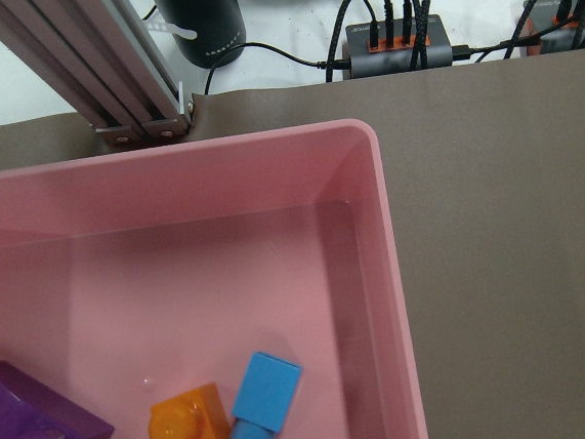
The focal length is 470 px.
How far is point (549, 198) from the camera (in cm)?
32.9
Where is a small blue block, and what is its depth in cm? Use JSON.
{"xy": [264, 398], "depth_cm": 27.9}
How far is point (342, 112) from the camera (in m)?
0.356
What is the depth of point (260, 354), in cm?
28.6
